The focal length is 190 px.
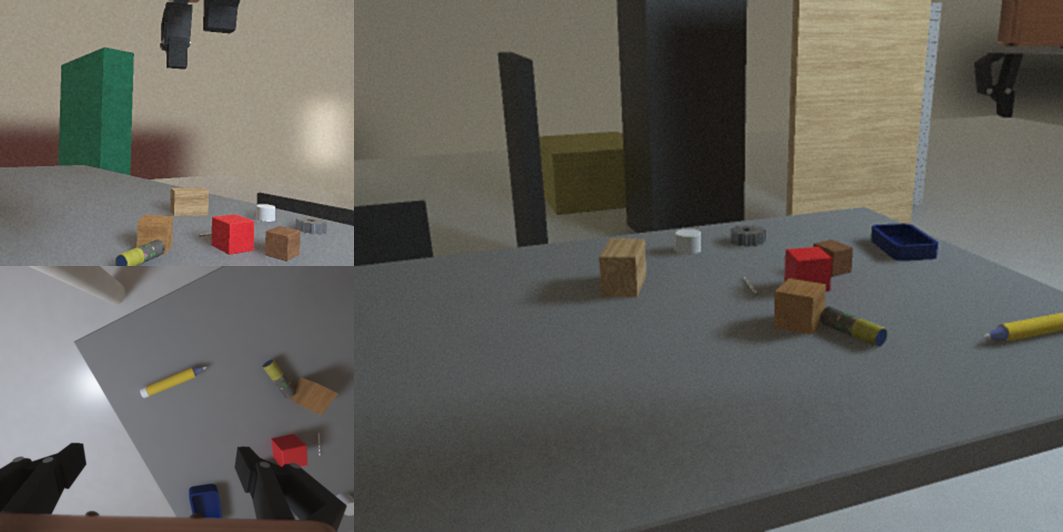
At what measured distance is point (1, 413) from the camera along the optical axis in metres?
1.016

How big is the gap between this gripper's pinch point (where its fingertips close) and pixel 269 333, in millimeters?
258

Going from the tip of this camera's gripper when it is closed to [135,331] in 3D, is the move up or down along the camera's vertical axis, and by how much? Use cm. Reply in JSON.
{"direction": "up", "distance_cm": 13.5}

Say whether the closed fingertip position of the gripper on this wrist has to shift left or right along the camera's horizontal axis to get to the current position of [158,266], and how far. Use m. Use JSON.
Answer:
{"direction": "left", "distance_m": 0.066}

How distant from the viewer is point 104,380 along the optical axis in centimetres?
31.2

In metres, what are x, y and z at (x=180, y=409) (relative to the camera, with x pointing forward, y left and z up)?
(0.326, -0.005, -0.018)

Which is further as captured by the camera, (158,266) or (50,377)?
(50,377)

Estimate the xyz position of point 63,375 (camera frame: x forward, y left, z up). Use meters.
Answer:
(0.945, 0.562, 0.116)

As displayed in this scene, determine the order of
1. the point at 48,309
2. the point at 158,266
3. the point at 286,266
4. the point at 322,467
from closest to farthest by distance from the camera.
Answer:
the point at 286,266 → the point at 322,467 → the point at 158,266 → the point at 48,309

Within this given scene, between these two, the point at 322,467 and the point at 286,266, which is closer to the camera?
the point at 286,266

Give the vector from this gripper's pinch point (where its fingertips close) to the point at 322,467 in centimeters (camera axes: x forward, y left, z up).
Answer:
(23.7, -28.3, -9.1)

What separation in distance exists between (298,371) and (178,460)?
0.253 m

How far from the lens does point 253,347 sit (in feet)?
0.954

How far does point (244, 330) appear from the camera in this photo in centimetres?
28.4

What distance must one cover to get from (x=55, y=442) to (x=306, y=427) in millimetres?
1181

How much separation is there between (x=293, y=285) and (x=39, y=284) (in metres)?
0.989

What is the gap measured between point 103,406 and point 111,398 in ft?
2.392

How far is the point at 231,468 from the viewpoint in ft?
1.187

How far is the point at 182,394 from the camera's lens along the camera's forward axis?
1.040 ft

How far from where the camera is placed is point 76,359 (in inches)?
36.17

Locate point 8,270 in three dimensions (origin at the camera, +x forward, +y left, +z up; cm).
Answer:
(80.5, 70.9, 53.9)

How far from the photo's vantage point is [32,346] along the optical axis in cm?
90.3

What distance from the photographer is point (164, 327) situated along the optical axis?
0.284m

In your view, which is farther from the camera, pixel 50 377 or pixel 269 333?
pixel 50 377

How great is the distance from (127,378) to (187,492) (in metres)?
0.251

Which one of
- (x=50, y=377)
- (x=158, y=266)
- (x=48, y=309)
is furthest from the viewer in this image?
(x=50, y=377)

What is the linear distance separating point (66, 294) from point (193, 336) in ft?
2.693
